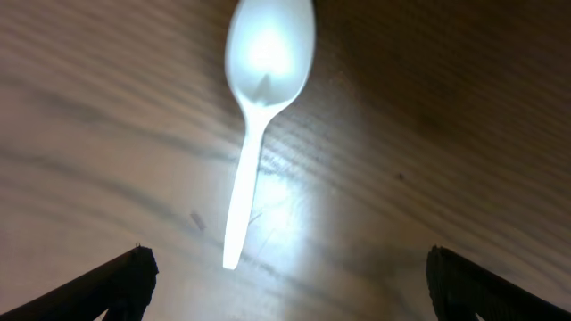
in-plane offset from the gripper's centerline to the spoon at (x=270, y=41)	7 millimeters left, then 63 millimeters up
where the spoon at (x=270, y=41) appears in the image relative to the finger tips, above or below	above
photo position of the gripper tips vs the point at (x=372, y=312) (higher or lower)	higher
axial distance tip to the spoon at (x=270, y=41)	65 millimeters
